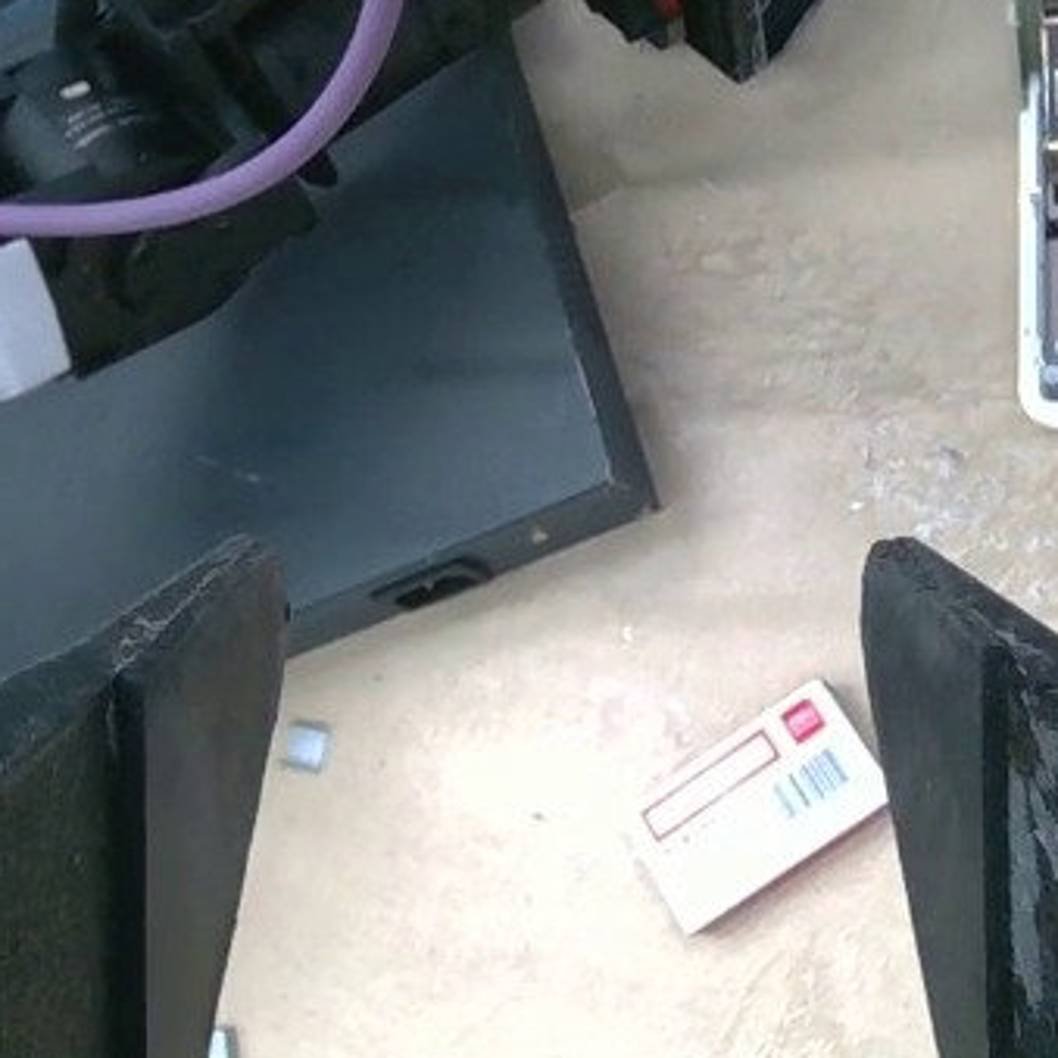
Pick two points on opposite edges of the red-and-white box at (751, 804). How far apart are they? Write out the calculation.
True size ≈ 3.8 cm
Opposite edges: (712, 746), (795, 868)
Size in pixels = √((795 − 712)² + (868 − 746)²) = 148 px
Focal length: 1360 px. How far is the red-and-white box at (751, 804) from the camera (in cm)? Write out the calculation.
Depth = focal length × true size / size in pixels = 1360 × 3.8 / 148 = 34.9 cm
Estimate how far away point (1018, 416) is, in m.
0.386
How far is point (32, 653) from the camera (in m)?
0.436
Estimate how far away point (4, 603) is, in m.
0.447
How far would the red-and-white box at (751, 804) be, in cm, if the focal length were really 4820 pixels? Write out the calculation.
Depth = focal length × true size / size in pixels = 4820 × 3.8 / 148 = 123.8 cm
